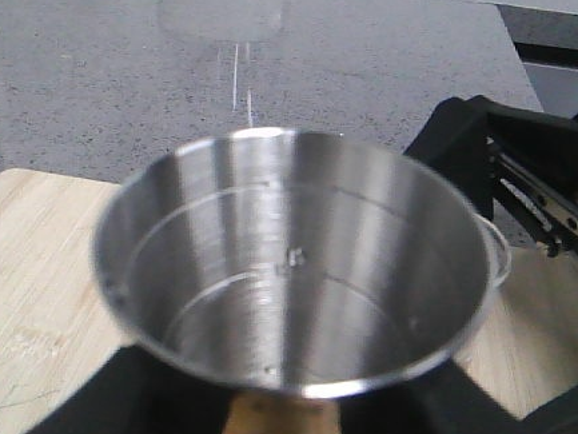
The distance from the camera to point x=234, y=321 exceeds that to point x=255, y=411 by 0.039m.
The distance from the camera to point x=478, y=176 exceeds that to point x=238, y=366 by 0.146m.
The distance from the camera to point x=183, y=20 exceeds that to point x=120, y=239 by 0.480m.
The distance separating point x=120, y=239 and point x=234, y=321 is roughly 0.033m.
Point x=313, y=225 has a depth from the camera of 0.105m.
